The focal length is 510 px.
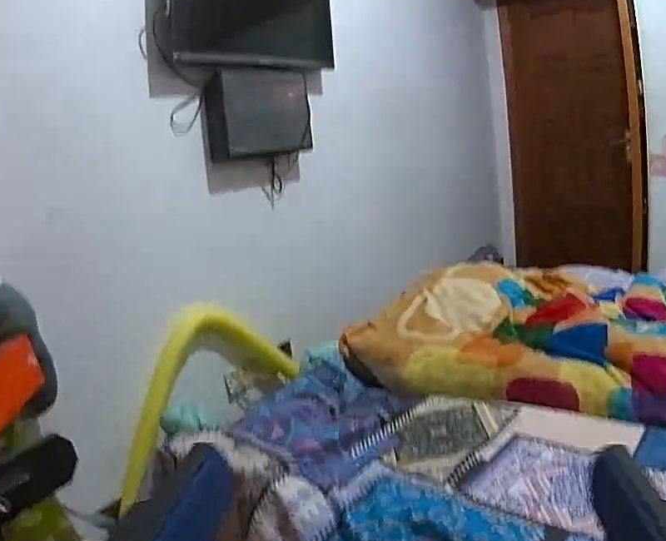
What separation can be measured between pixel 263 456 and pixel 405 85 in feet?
6.806

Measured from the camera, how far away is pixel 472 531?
54.8cm

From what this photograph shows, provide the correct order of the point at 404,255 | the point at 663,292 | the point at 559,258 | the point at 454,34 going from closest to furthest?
the point at 663,292, the point at 404,255, the point at 454,34, the point at 559,258

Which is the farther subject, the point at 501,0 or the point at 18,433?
the point at 501,0

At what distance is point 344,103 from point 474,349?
1375mm

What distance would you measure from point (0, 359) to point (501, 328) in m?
0.977

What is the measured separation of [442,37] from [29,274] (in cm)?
239.2

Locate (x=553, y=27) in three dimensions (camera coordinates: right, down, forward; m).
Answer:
(1.311, -1.559, 2.752)

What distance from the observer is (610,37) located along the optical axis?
2507mm

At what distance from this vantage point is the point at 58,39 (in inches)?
44.80

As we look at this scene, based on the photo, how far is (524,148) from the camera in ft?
10.088

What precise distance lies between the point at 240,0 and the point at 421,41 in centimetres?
127.5

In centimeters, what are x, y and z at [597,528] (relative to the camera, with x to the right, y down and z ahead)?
(30.8, 30.5, 49.4)

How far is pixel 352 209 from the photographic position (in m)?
2.131

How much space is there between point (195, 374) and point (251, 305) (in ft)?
1.042

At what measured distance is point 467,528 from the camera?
55.6 centimetres

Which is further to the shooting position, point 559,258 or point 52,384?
point 559,258

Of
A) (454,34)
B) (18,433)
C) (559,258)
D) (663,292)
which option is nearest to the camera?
(18,433)

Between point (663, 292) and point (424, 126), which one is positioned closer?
point (663, 292)

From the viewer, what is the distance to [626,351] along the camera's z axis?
81.2cm

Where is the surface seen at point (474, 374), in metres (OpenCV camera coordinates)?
(0.266, 0.196, 0.928)

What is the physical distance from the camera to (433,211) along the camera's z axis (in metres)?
2.627

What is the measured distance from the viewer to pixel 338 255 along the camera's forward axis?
206.9 cm
